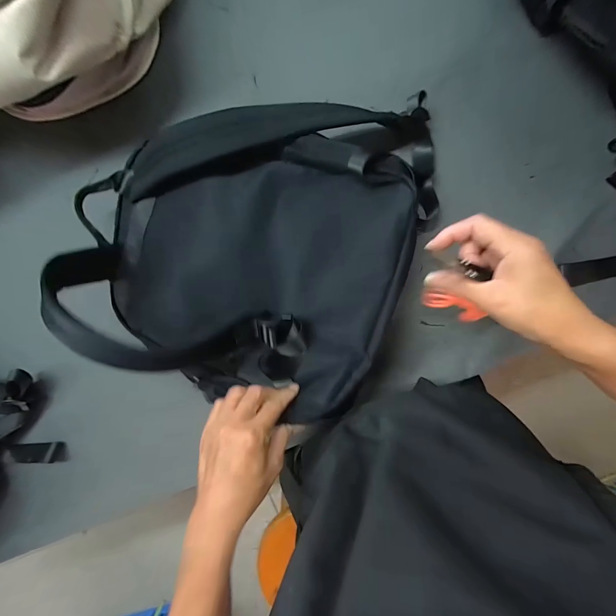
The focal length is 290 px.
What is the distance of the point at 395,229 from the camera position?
0.946 feet

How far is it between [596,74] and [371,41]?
0.908 ft

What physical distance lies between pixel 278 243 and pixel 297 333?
0.342ft

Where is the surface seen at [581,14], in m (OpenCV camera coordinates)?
(0.304, -0.326, 0.325)

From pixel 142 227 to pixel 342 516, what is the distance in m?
0.369

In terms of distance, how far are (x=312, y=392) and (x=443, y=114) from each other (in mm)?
392

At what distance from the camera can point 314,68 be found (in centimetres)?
39.2

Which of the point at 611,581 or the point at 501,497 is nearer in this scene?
the point at 611,581

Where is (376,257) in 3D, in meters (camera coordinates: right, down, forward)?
(0.070, -0.051, 0.299)

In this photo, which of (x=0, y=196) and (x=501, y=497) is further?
(x=0, y=196)

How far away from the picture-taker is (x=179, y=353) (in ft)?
1.148

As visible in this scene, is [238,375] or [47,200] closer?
[238,375]

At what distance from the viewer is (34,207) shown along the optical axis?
553mm

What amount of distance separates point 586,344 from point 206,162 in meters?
0.405

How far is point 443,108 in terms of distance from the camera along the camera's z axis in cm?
38.3

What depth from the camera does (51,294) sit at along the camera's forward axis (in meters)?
0.277

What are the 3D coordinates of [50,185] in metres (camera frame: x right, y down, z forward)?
(-0.497, -0.235, 0.563)

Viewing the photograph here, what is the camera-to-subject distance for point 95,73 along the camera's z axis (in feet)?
1.260

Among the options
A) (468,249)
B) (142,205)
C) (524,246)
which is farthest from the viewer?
(142,205)

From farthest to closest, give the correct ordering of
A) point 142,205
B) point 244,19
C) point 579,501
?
point 244,19, point 142,205, point 579,501

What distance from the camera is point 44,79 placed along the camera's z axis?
0.285m

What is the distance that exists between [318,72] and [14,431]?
2.238ft

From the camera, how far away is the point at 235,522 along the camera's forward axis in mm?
238
